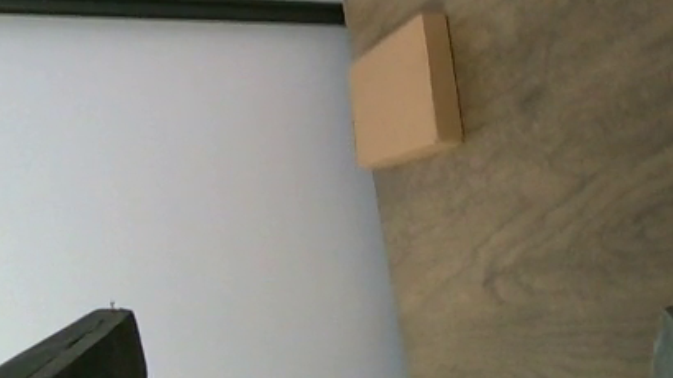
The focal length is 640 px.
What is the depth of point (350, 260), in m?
0.855
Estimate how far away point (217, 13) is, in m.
0.889
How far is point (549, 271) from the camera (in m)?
0.533
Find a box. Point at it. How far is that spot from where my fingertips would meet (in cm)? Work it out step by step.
Where the fingertips would meet: at (398, 349), depth ≈ 9.5 cm
Box: at (402, 81), depth ≈ 68.5 cm
Forward = object depth − fingertip depth = 68.5 − 9.5 = 59.0 cm
Right of the fingertips ≈ 1.5 cm
Down from the fingertips ≈ -7.4 cm
Straight-line distance = √(forward² + right² + down²) = √(59.0² + 1.5² + (-7.4)²) = 59.5 cm
